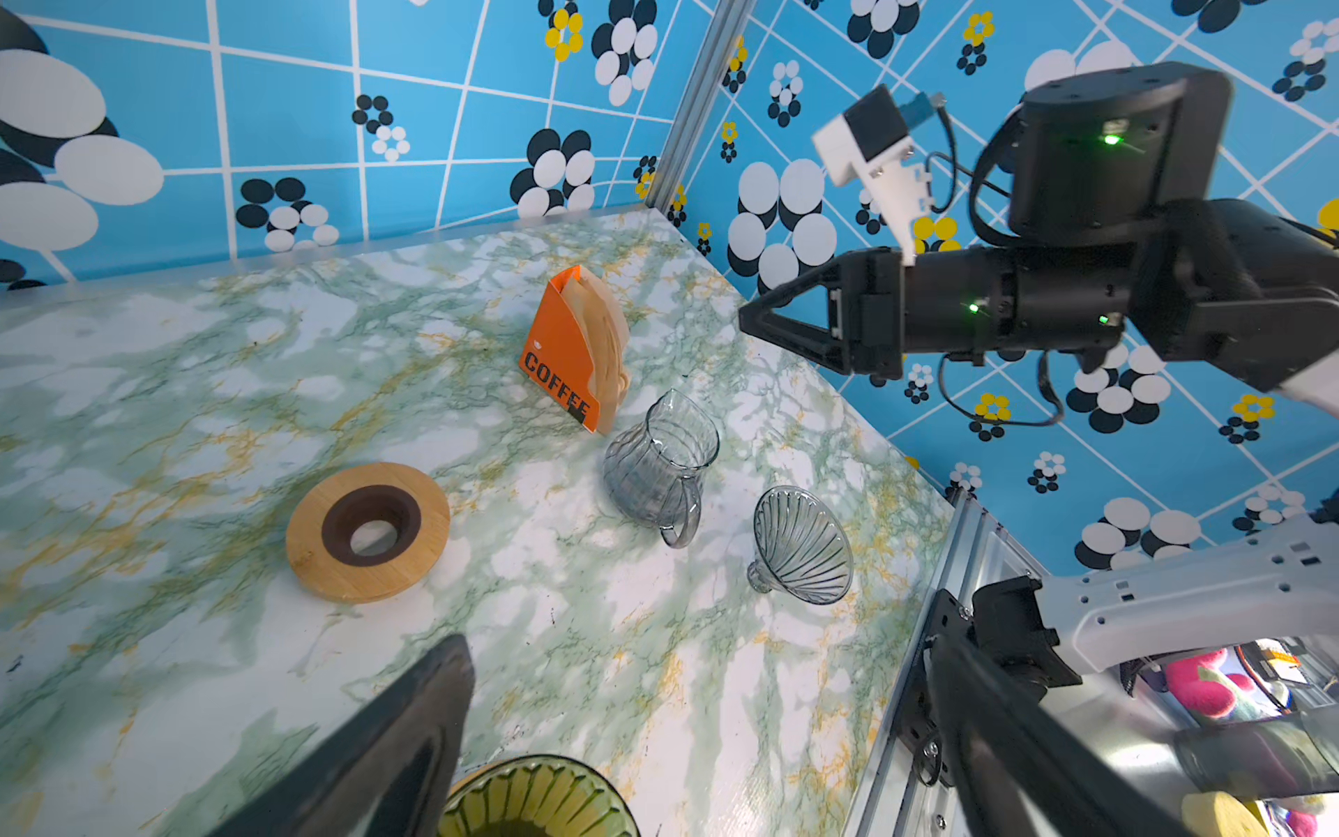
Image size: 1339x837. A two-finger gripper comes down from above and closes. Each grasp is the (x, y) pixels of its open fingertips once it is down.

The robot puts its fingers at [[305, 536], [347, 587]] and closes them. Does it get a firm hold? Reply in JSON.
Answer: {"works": false, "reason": "too_narrow"}

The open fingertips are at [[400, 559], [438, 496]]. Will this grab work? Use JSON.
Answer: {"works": false, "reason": "finger_hits_object"}

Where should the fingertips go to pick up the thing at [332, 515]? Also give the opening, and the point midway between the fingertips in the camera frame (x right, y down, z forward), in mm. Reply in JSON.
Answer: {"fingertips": [[378, 538], [461, 521]], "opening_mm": 58, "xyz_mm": [-223, 107, 377]}

